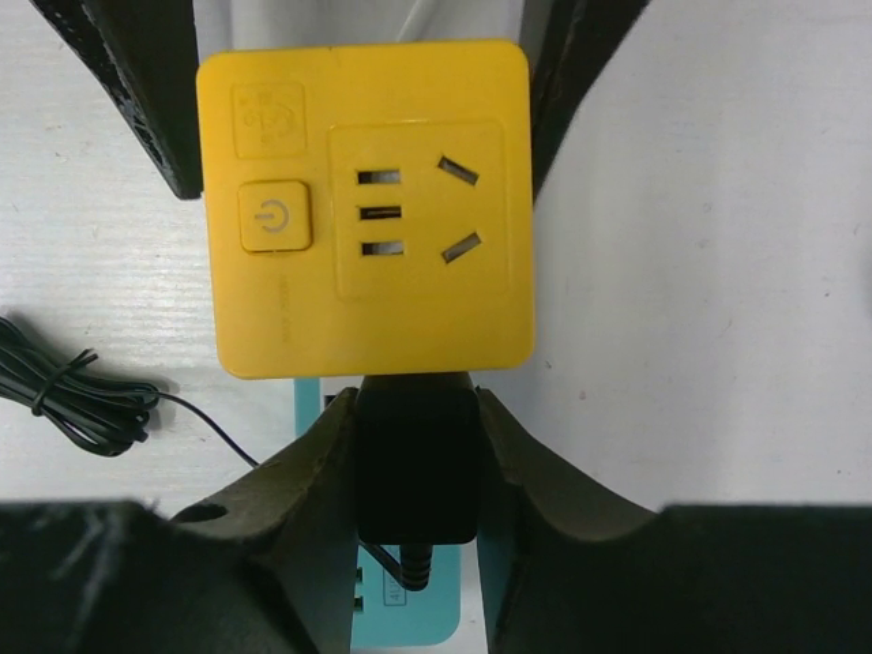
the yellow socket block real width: 55 millimetres
